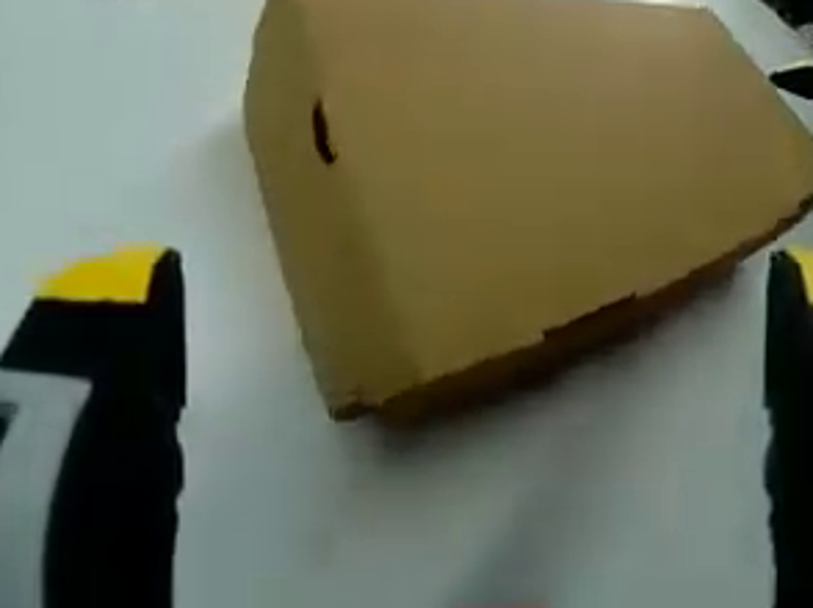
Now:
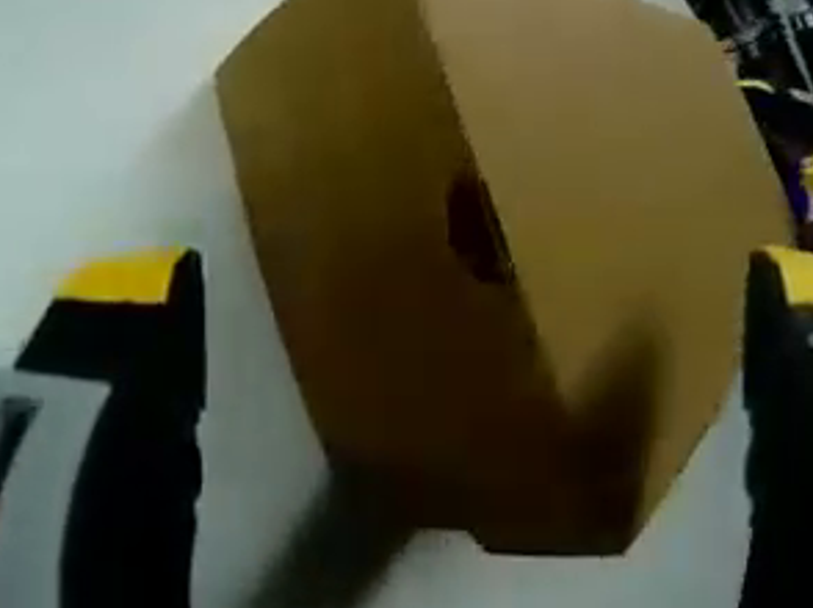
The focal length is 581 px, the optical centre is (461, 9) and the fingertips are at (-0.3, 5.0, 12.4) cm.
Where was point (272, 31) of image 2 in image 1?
[257, 67]
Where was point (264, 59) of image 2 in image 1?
[254, 88]
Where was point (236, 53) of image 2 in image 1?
[247, 90]
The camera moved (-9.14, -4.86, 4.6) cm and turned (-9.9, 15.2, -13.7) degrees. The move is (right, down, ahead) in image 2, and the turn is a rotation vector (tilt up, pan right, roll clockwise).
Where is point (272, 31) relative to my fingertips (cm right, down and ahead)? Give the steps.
Same point in image 1: (257, 67)
Lens distortion: small
Corrected for the turn = (257, 67) rotated by (9.9, -15.2, 13.7) degrees = (64, -110)
Parallax in x = 64 − 272 = -208 px
Pixels from centre = 64 − 461 = -397 px
Depth = (focal length × move right − pixels from centre × move ahead) ÷ parallax = (581 × (-9.14) − (-397) × 4.6) ÷ (-208) = (-5310.34 − (-1826.2)) ÷ (-208) = -3484.14 ÷ (-208) = 16.8 cm
Right of the camera ≈ -5.7 cm
Down from the camera ≈ 0.7 cm
From the fingertips = (right, down, depth) − fingertips = (-5.7, 0.7, 16.8) − (-0.3, 5.0, 12.4) = (-5.4, -4.3, 4.4) cm
Would closing now pinch that exact spot? no
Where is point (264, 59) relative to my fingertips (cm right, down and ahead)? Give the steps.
Same point in image 1: (254, 88)
Lens distortion: small
Corrected for the turn = (254, 88) rotated by (9.9, -15.2, 13.7) degrees = (56, -87)
Parallax in x = 56 − 264 = -208 px
Pixels from centre = 56 − 461 = -405 px
Depth = (focal length × move right − pixels from centre × move ahead) ÷ parallax = (581 × (-9.14) − (-405) × 4.6) ÷ (-208) = (-5310.34 − (-1863)) ÷ (-208) = -3447.34 ÷ (-208) = 16.6 cm
Right of the camera ≈ -5.9 cm
Down from the camera ≈ 1.5 cm
From the fingertips = (right, down, depth) − fingertips = (-5.9, 1.5, 16.6) − (-0.3, 5.0, 12.4) = (-5.6, -3.5, 4.2) cm
Would closing now pinch that exact spot? no
